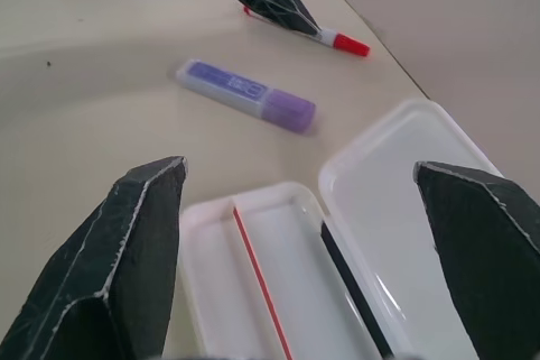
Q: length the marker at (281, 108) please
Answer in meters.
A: 0.112
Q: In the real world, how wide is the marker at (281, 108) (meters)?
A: 0.025
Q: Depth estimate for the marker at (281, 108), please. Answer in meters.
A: 0.326
